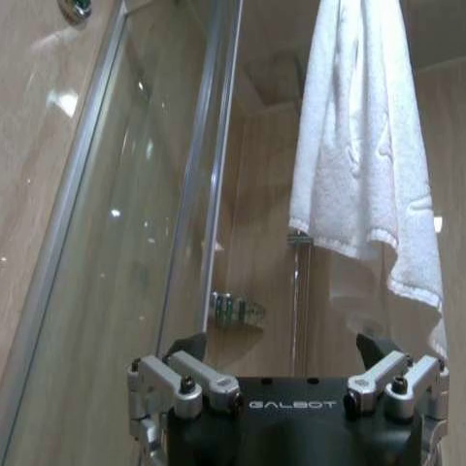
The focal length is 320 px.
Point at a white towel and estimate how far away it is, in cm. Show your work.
Position in the image: (361, 196)
Edges: (293, 191), (427, 173)
Apparent size = √((427 − 293)² + (191 − 173)²) = 135 px
Physical size ≈ 26.1 cm
Depth = focal length × physical size ÷ apparent size = 320 × 26.1 ÷ 135 = 61.9 cm
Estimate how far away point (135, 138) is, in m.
0.85
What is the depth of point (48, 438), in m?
0.62
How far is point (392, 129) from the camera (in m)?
0.63
